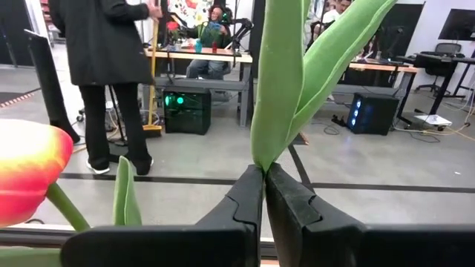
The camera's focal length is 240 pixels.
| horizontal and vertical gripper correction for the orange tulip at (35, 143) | 72 mm left, 28 mm up. |
